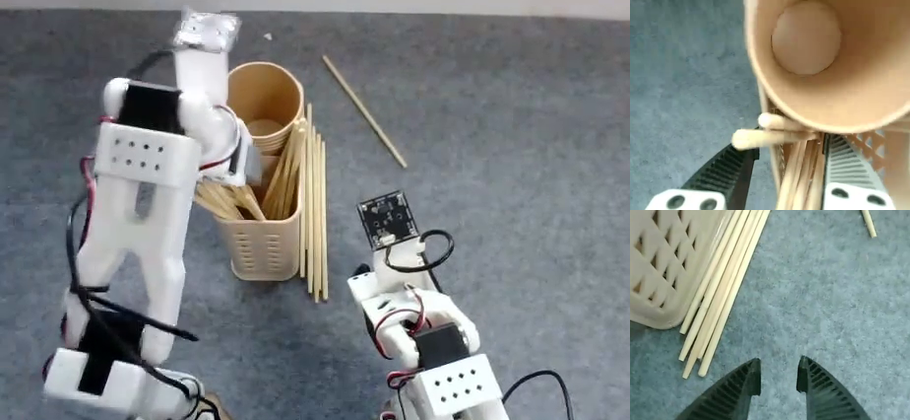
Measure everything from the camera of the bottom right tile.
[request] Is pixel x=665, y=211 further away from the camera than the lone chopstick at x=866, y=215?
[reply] no
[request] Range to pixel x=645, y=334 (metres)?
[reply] 0.176
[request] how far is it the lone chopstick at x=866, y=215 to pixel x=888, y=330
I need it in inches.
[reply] 4.2
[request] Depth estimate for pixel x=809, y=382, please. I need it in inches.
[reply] 4.1
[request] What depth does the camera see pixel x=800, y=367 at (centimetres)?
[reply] 12.0
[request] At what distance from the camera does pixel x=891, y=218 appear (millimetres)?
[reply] 213
